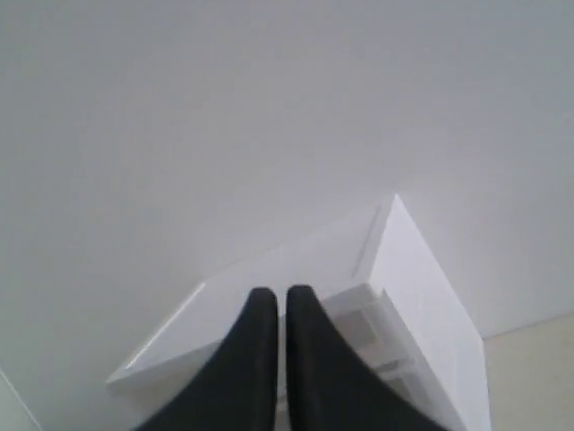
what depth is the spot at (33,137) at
Roughly 76.1 cm.
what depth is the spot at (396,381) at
Roughly 47.4 cm.
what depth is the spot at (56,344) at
Roughly 89.3 cm.
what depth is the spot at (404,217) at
Roughly 62.0 cm.
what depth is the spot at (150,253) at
Roughly 77.3 cm.
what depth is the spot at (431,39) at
Roughly 56.2 cm.
